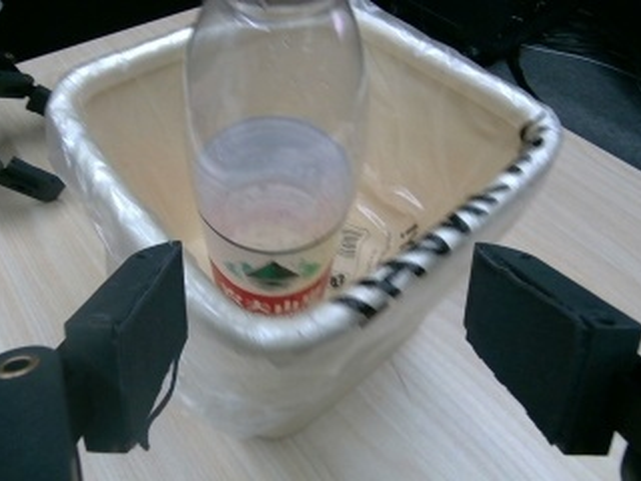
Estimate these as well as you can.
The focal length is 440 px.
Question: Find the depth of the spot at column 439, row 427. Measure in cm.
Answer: 24.7 cm.

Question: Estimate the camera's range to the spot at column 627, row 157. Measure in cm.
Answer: 141.3 cm.

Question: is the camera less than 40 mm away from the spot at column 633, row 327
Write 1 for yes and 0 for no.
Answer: 0

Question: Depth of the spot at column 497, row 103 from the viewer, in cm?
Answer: 18.4 cm.

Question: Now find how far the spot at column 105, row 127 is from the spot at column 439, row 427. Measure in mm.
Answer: 231 mm.

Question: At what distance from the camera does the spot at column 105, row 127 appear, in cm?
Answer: 18.5 cm.

